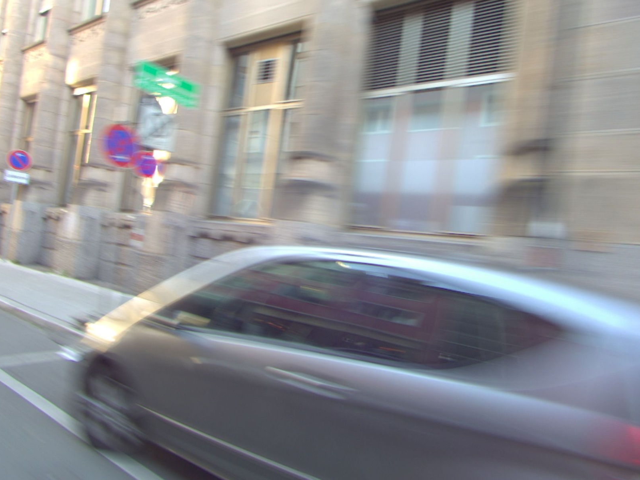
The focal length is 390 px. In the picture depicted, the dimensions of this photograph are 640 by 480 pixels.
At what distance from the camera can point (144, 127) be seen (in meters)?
5.85

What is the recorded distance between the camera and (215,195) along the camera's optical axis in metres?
8.49

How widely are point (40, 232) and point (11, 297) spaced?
5729mm

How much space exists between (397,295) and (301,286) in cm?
187

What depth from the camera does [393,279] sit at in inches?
76.9

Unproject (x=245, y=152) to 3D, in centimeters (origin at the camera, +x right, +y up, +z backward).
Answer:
(-156, 176, -824)

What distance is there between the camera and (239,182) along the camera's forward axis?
26.6 ft

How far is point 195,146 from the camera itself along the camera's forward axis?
324 inches

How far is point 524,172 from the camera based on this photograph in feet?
15.6

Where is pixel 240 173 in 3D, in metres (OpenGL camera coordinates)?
(-1.64, 1.31, -8.09)

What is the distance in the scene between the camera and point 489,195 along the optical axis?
5.65 meters

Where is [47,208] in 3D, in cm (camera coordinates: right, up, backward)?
(-818, 90, -1146)

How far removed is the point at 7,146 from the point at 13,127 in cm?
67

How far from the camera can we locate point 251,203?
26.8 feet

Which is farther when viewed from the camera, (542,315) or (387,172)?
(387,172)

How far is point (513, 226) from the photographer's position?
456 centimetres

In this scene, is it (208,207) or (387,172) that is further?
(208,207)

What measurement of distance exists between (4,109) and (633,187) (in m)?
17.5

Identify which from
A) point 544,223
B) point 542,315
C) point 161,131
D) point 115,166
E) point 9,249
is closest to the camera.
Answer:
point 542,315

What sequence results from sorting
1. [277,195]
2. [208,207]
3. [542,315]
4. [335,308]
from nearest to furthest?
[542,315] < [335,308] < [277,195] < [208,207]

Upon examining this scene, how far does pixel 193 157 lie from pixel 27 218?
6.81m

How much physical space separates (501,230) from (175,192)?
19.7ft

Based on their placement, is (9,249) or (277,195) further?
(9,249)
